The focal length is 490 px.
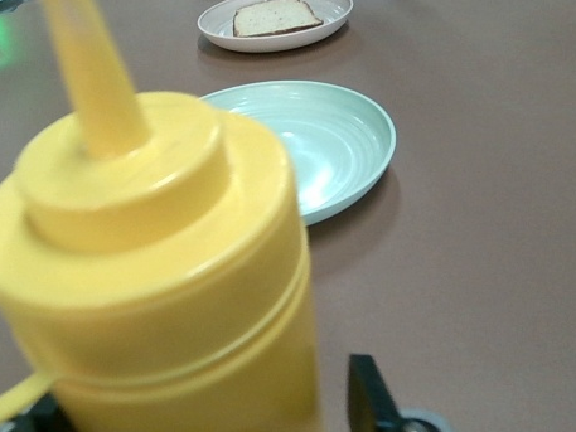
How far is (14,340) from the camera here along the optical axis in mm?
274

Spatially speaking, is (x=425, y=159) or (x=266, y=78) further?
(x=266, y=78)

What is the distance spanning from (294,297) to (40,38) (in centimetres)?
78.0

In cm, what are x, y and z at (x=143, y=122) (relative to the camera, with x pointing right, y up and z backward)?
(-2.5, 1.6, -8.2)

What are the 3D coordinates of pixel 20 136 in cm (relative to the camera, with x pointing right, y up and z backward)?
(-26.8, 8.0, -47.0)

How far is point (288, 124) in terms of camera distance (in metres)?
0.41

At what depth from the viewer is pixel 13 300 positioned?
71mm

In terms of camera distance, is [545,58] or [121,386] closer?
[121,386]

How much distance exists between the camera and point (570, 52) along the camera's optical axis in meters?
0.49

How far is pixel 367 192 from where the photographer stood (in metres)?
0.33

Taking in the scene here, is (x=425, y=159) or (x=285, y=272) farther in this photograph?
(x=425, y=159)

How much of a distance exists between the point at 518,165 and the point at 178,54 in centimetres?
41.7

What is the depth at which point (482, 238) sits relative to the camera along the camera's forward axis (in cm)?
30.3

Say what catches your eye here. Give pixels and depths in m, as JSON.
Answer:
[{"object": "yellow squeeze bottle", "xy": [160, 304], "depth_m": 0.070}, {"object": "beige plate", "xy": [221, 24], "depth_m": 0.629}]

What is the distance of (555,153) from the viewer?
14.24 inches

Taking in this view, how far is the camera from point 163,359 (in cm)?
7.6
